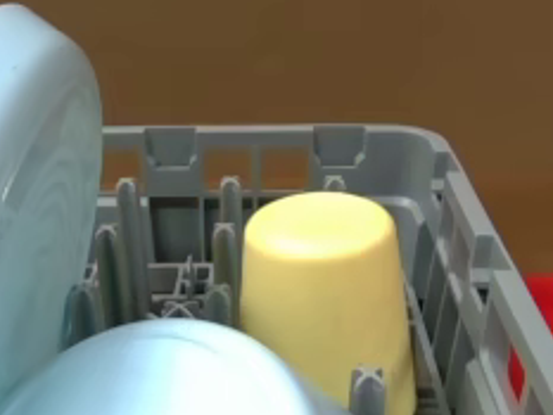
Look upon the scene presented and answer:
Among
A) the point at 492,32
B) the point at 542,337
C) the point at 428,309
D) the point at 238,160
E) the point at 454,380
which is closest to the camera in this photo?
the point at 542,337

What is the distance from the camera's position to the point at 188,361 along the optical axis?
19.0 centimetres

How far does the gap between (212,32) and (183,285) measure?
213 millimetres

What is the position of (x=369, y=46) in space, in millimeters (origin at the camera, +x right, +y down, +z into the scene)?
(68, -118, 582)

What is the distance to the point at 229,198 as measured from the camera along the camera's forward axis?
1.285 feet

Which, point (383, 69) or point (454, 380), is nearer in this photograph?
point (454, 380)

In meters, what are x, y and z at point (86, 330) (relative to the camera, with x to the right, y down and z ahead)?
(-0.075, 0.049, 0.299)

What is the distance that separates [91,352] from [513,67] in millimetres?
476

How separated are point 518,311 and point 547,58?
381 millimetres

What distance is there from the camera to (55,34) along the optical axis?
0.215m

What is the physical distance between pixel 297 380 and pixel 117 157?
0.282 meters

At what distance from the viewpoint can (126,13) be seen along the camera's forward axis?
1.838 feet

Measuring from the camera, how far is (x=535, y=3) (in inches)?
22.70

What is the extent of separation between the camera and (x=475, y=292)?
0.316 m

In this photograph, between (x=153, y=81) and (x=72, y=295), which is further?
(x=153, y=81)

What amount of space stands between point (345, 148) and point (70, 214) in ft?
0.736

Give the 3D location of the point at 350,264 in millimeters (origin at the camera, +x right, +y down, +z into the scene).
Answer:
(26, 20, 271)

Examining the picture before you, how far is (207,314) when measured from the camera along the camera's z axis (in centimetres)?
39.7

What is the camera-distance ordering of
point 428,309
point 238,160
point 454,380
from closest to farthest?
1. point 454,380
2. point 428,309
3. point 238,160

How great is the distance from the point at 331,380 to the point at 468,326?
7.3 cm

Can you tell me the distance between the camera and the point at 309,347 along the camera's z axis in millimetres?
277

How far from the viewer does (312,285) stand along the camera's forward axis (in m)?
0.272
